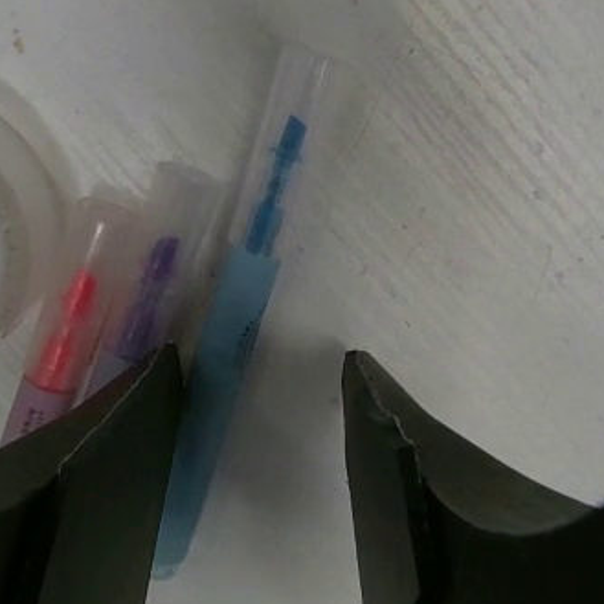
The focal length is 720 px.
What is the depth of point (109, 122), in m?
0.139
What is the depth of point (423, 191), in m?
0.141
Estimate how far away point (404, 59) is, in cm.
13.4
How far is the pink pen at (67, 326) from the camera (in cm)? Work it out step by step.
Actual size ≈ 1.3 cm
Edges: (39, 317), (99, 337)
Size in pixels = √((99 − 39)² + (337 − 317)²) = 63 px
Distance = focal length × actual size / size in pixels = 720 × 1.3 / 63 = 14.9 cm
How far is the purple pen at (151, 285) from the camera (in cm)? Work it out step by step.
Actual size ≈ 1.3 cm
Edges: (126, 277), (188, 297)
Size in pixels = √((188 − 126)² + (297 − 277)²) = 65 px
Distance = focal length × actual size / size in pixels = 720 × 1.3 / 65 = 14.4 cm
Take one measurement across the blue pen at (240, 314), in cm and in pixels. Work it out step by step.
Actual size ≈ 1.1 cm
Edges: (209, 306), (260, 320)
Size in pixels = √((260 − 209)² + (320 − 306)²) = 53 px
